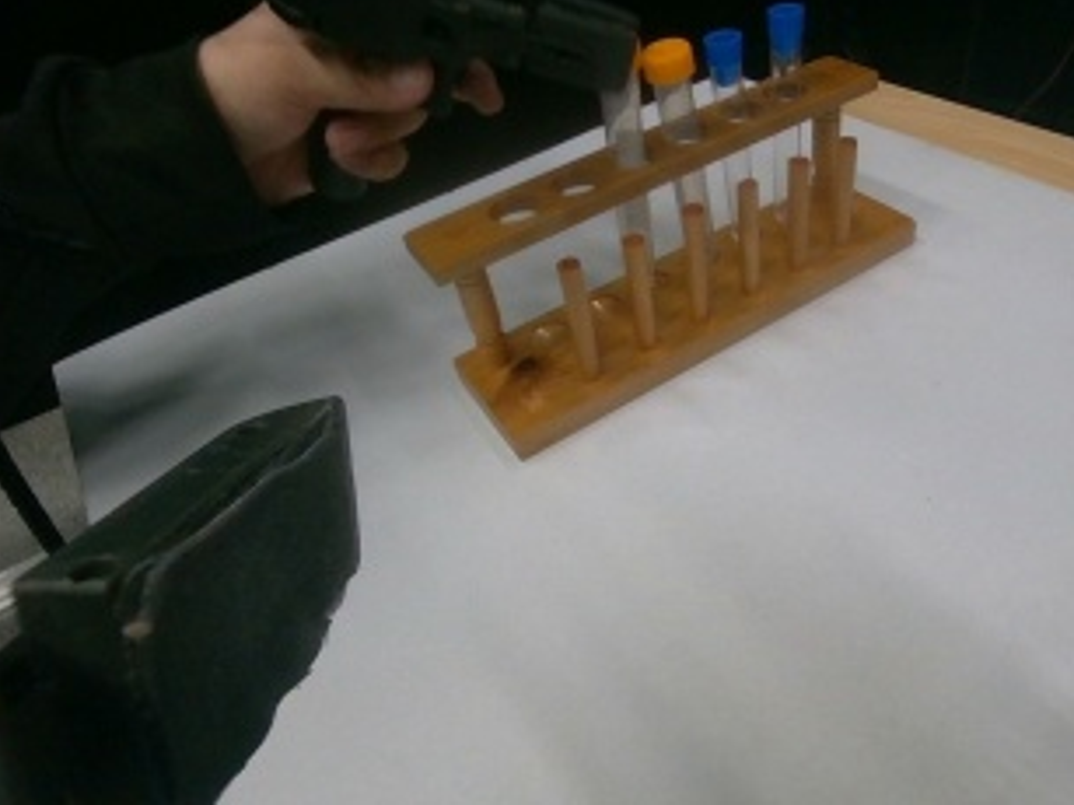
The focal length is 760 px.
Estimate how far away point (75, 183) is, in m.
0.286
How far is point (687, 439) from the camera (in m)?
0.324
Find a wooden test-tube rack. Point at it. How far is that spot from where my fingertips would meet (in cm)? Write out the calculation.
Where the fingertips would meet: pixel (705, 442), depth ≈ 11.2 cm
Wooden test-tube rack: pixel (550, 372), depth ≈ 34.4 cm
Ahead = object depth - fingertip depth = 34.4 - 11.2 = 23.2 cm
Right of the fingertips ≈ -5.1 cm
Down from the fingertips ≈ -1.5 cm
Distance = sqrt(ahead^2 + right^2 + down^2) = sqrt(23.2^2 + (-5.1)^2 + (-1.5)^2) = 23.8 cm
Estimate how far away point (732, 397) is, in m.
0.339
